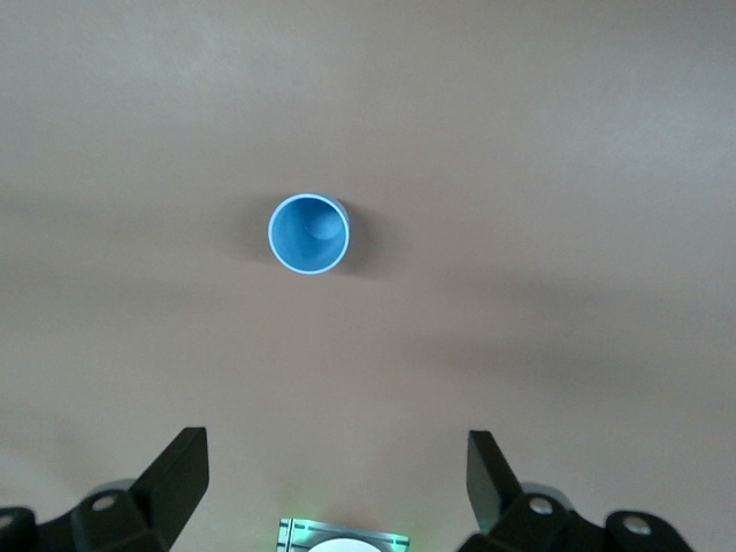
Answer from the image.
The point at (353, 428) sits sixty-one centimetres from the camera.
A string stretched from the point at (342, 58) to the point at (329, 461) would measure fifty-two centimetres.
Relative to the camera, the point at (169, 487) sits at a depth of twelve centimetres.
Between the point at (254, 340) and the point at (342, 58), the one closer to the camera is the point at (342, 58).
Of the point at (392, 431) and the point at (321, 190), the more distant from the viewpoint is the point at (392, 431).
